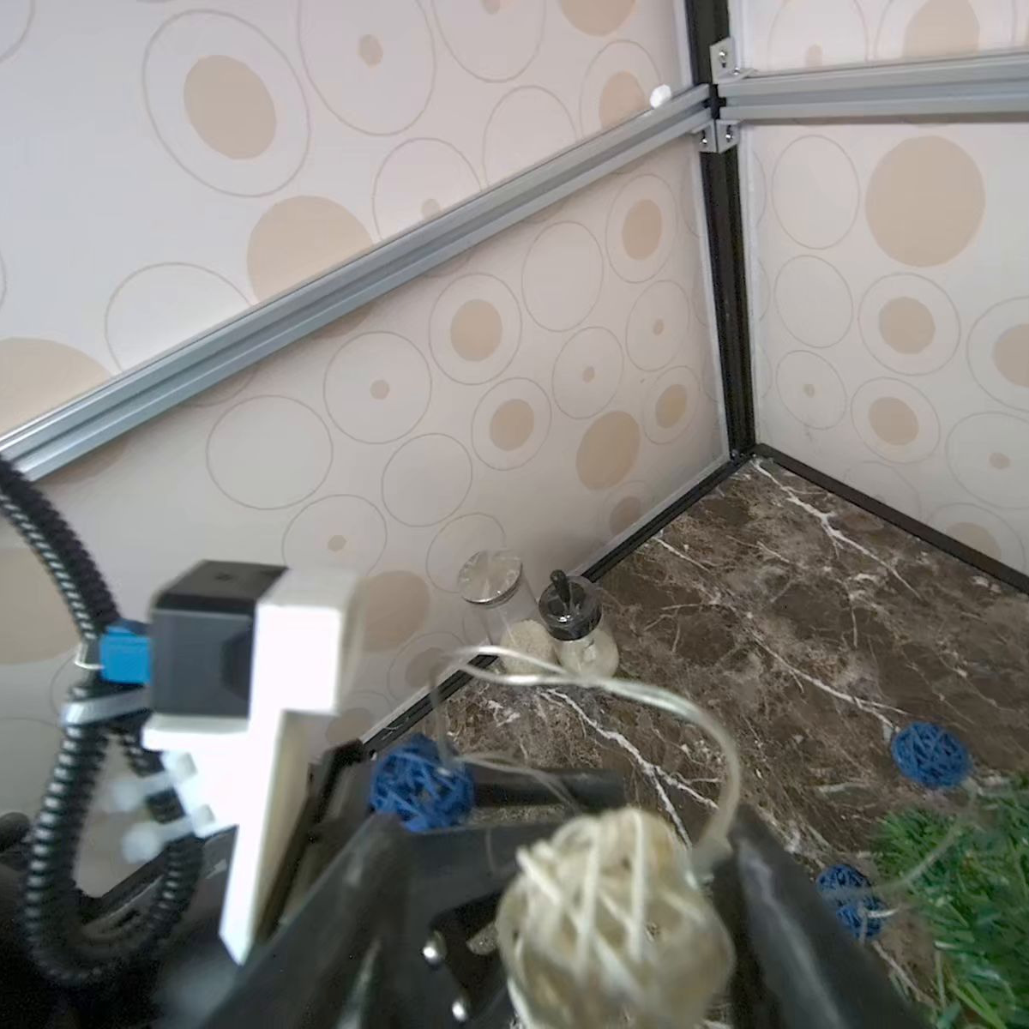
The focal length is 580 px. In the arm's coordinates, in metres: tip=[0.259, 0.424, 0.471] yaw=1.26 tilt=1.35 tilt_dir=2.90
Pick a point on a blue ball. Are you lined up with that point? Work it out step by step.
Blue ball: at (427, 791)
Going straight down, the gripper lands at: (561, 839)
Offset right in the image ≈ -0.059 m
Offset up in the image ≈ 0.042 m
Image right, in the arm's axes = (cos(yaw), sin(yaw)) = (cos(1.26), sin(1.26)) = (0.306, 0.952)
Image up, in the arm's axes = (-sin(yaw), cos(yaw)) = (-0.952, 0.306)
Move = offset right * image right + offset up * image up = -0.059 * (0.306, 0.952) + 0.042 * (-0.952, 0.306) = (-0.058, -0.043) m
Target = tip + move = (0.259, 0.424) + (-0.058, -0.043) = (0.201, 0.381) m
Length of the move = sqrt((-0.058)^2 + (-0.043)^2) = 0.072 m
Lined up (within 0.02 m)? 0.072 >= 0.02, so no
